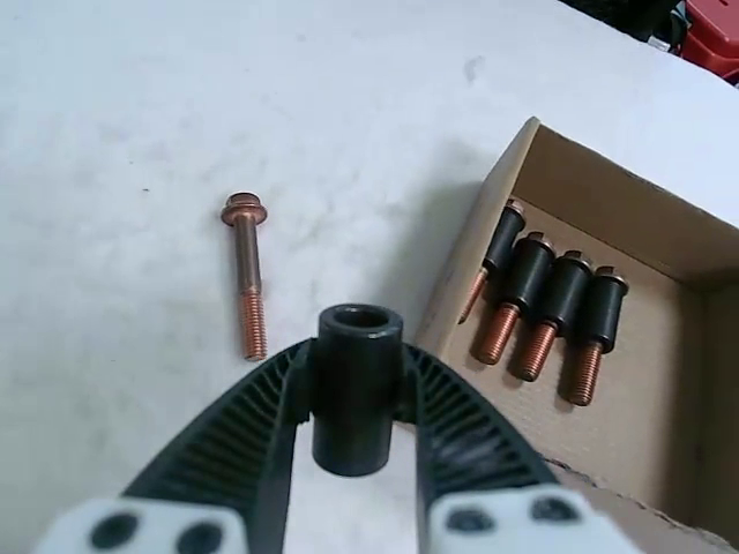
**Question:** Quick check: width of the black sleeve at 359,404 in cm?
**Answer:** 2.0 cm

**Question:** Before I go further, how long is the black sleeve at 359,404 in cm?
**Answer:** 4.2 cm

